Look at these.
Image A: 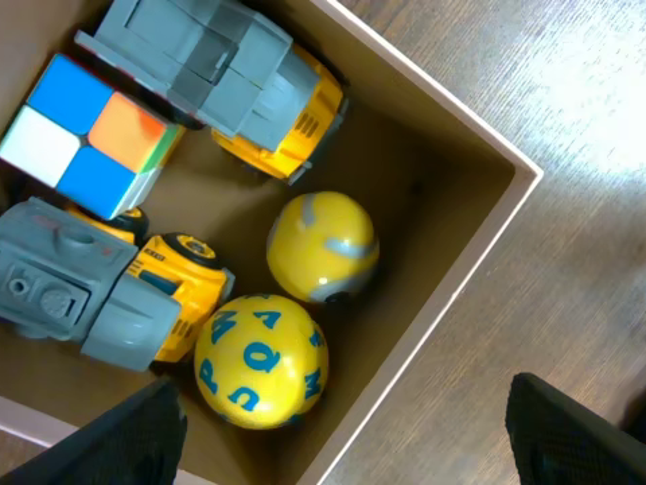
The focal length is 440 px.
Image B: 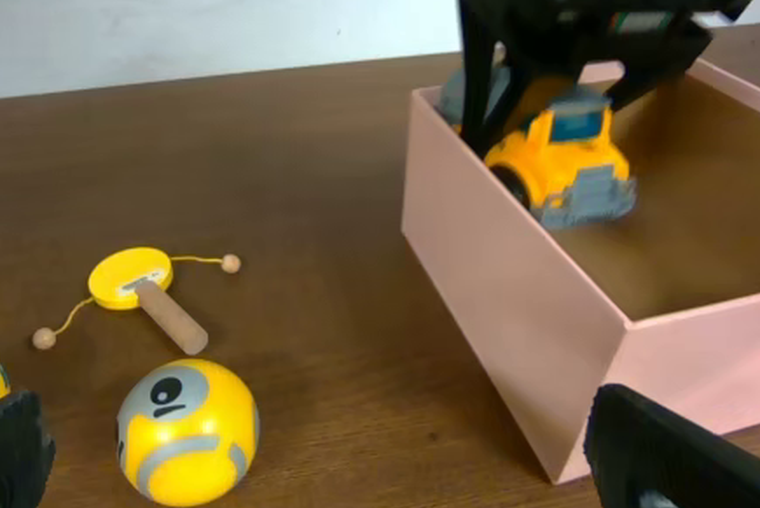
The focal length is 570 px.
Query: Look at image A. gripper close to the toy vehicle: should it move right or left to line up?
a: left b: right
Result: a
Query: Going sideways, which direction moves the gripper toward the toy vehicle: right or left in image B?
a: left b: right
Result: b
